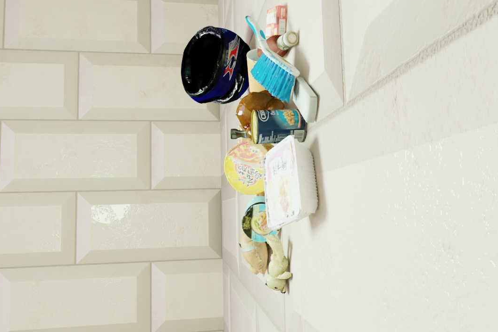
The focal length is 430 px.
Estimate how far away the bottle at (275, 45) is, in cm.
107.5
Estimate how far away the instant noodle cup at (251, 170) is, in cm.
112.5
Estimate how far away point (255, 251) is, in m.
1.338
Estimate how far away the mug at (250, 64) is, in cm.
130.0
